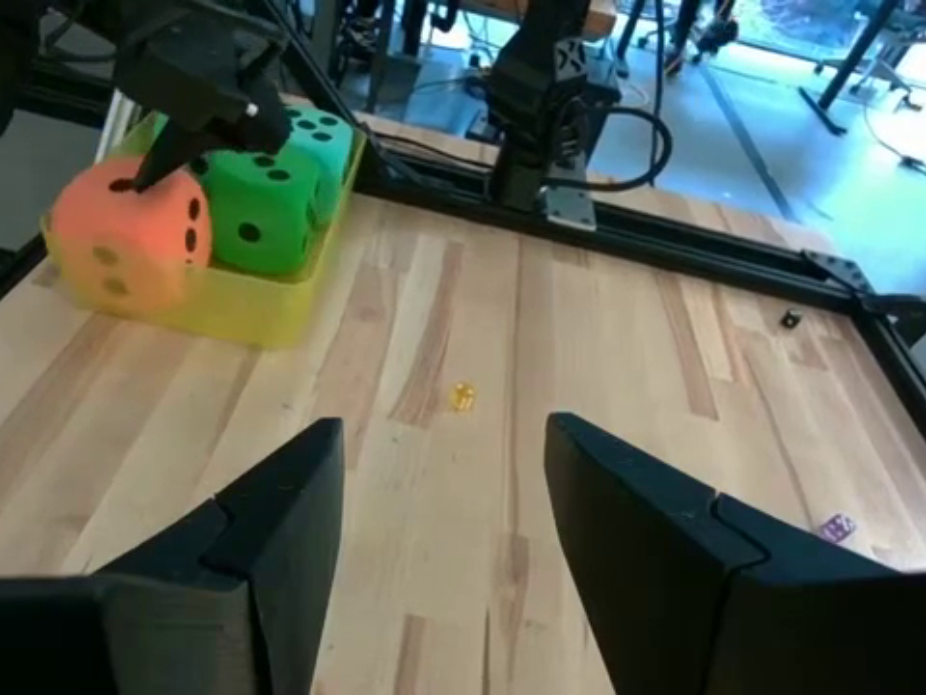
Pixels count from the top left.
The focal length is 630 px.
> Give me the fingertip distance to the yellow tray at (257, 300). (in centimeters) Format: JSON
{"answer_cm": 32.9}
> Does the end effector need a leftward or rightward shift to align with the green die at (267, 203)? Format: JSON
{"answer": "left"}
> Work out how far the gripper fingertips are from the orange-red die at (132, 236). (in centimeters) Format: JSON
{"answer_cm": 35.2}
